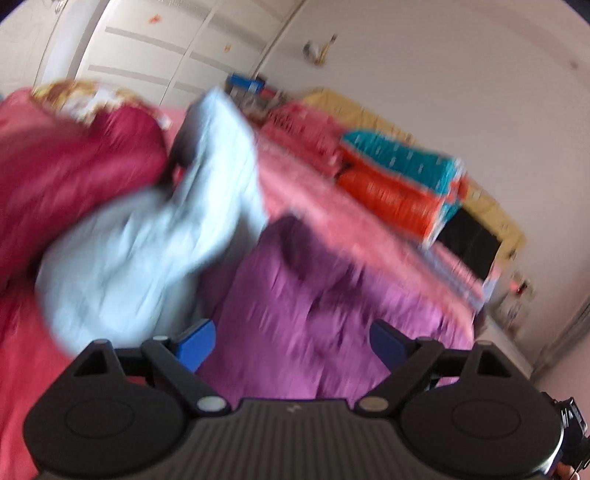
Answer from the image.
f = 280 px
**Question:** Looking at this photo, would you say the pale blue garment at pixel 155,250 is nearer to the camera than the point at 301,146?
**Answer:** yes

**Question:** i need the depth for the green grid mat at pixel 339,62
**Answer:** The camera can't see the green grid mat from here.

